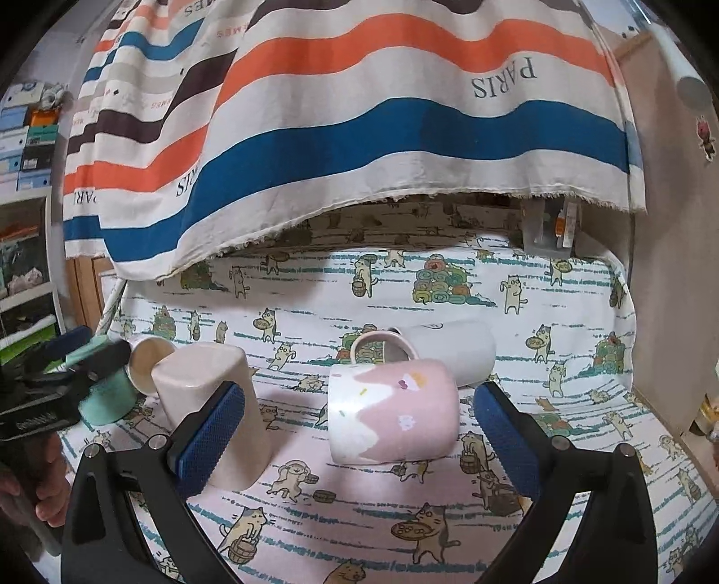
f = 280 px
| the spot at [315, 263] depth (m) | 0.367 |
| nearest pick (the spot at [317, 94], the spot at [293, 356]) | spot at [317, 94] |
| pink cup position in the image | [393, 411] |
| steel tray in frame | N. |
